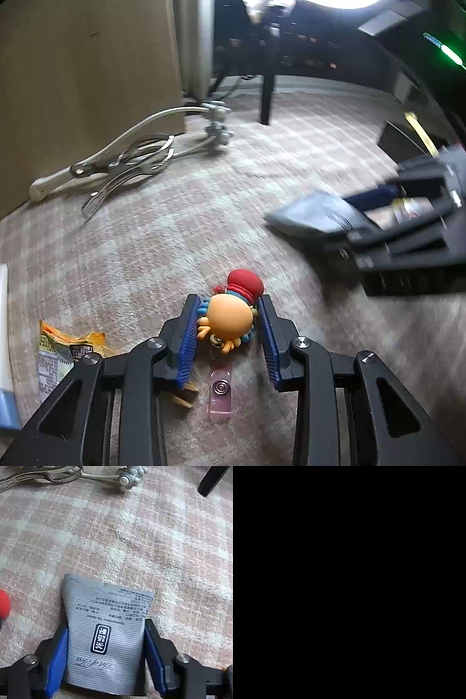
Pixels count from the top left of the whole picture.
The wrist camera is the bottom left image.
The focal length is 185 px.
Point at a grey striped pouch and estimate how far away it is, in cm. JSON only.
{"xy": [106, 633], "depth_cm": 10.4}
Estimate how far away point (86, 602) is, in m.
0.11
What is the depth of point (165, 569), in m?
0.14
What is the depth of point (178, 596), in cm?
13.2
